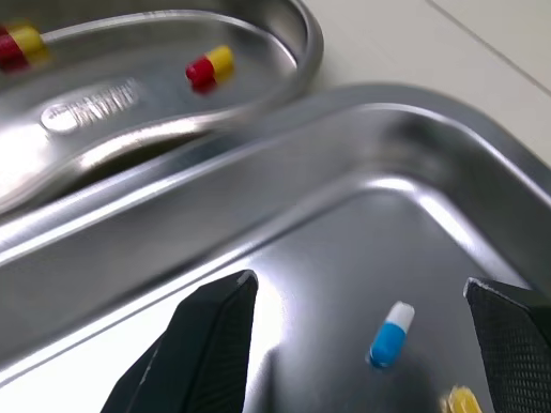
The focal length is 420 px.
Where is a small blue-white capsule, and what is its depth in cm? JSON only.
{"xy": [388, 342], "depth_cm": 12.1}
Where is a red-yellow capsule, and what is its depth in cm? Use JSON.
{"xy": [215, 63], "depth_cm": 17.7}
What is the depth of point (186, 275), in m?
0.13
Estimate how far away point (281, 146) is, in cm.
13.6
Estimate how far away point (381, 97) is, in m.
0.14
